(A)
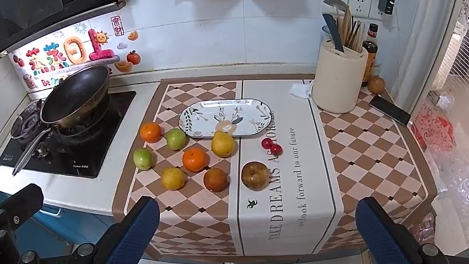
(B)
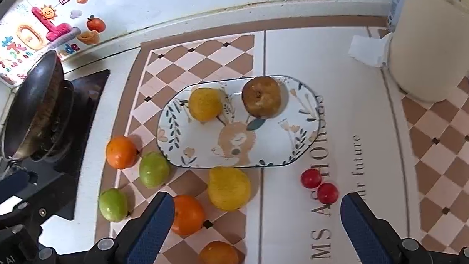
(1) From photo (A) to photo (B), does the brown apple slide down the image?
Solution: no
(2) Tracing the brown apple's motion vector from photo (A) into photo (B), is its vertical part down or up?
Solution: up
